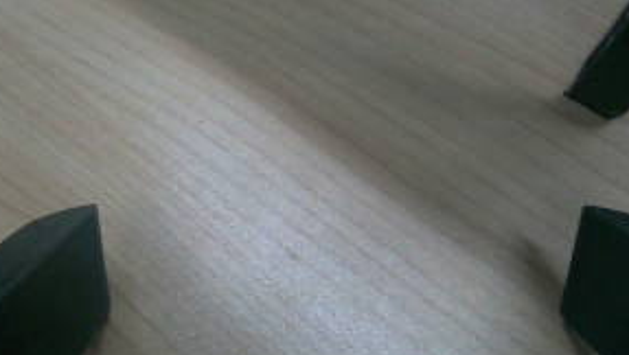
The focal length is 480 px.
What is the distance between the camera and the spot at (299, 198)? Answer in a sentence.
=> The spot at (299, 198) is at a depth of 10.5 cm.
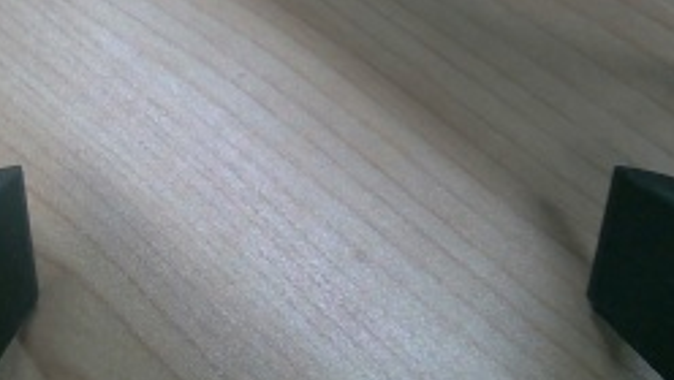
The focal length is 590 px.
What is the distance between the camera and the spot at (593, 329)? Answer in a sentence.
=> The spot at (593, 329) is at a depth of 10.0 cm.
